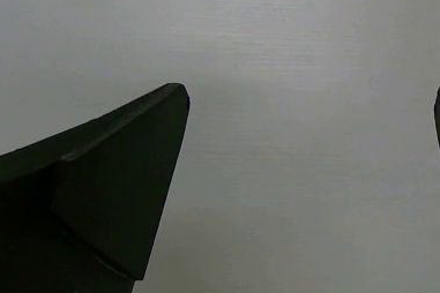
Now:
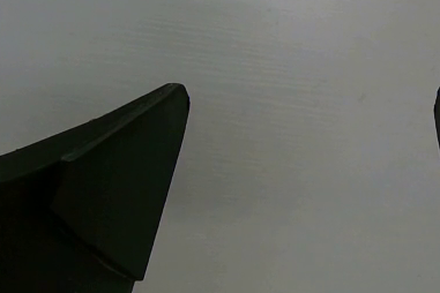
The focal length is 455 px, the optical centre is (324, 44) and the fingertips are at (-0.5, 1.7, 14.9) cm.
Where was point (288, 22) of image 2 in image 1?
[290, 19]
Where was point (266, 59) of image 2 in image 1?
[273, 53]
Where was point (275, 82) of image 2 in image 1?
[283, 74]
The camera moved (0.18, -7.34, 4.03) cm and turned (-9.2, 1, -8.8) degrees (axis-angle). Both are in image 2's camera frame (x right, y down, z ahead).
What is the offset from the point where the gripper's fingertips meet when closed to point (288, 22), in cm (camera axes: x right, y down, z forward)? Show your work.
Same point in image 1: (290, 19)
Lens distortion: small
Corrected for the turn = (290, 19) rotated by (9.2, -1, 8.8) degrees = (291, -61)
Parallax in y = -61 - 22 = -83 px
Pixels from centre = -61 - 44 = -105 px
Depth = (focal length × move down - pixels from centre × move ahead) / parallax = (455 × (-7.34) - (-105) × 4.03) / (-83) = (-3339.7 - (-423.15)) / (-83) = -2916.55 / (-83) = 35.1 cm
Right of the camera = (x - centre x) × depth / focal length = (288 - 324) × 35.1 / 455 = -2.8 cm
Down from the camera = (y - centre y) × depth / focal length = (22 - 44) × 35.1 / 455 = -1.7 cm
From the fingertips = (right, down, depth) - fingertips = (-2.8, -1.7, 35.1) - (-0.5, 1.7, 14.9) = (-2.3, -3.4, 20.2) cm
Between the fingers? no
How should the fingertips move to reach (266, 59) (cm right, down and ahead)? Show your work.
Same point in image 1: (273, 53)
Lens distortion: small
Corrected for the turn = (273, 53) rotated by (9.2, -1, 8.8) degrees = (269, -29)
Parallax in y = -29 - 59 = -88 px
Pixels from centre = -29 - 44 = -73 px
Depth = (focal length × move down - pixels from centre × move ahead) / parallax = (455 × (-7.34) - (-73) × 4.03) / (-88) = (-3339.7 - (-294.19)) / (-88) = -3045.51 / (-88) = 34.6 cm
Right of the camera = (x - centre x) × depth / focal length = (266 - 324) × 34.6 / 455 = -4.4 cm
Down from the camera = (y - centre y) × depth / focal length = (59 - 44) × 34.6 / 455 = 1.1 cm
From the fingertips = (right, down, depth) - fingertips = (-4.4, 1.1, 34.6) - (-0.5, 1.7, 14.9) = (-3.9, -0.6, 19.7) cm
Between the fingers? no
